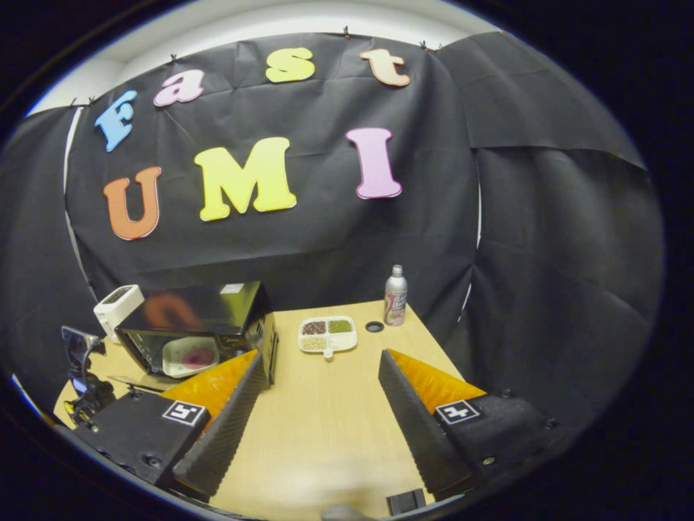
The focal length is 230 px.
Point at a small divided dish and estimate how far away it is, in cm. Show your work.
Location: (327, 331)
Endpoints: (298, 337), (356, 337)
Apparent span = 356 - 298 = 58 px
Physical span ≈ 15.8 cm
Depth = focal length × physical span / apparent span = 230 × 15.8 / 58 = 62.7 cm
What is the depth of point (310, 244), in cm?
78.2
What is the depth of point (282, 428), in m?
0.342
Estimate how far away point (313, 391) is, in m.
0.438
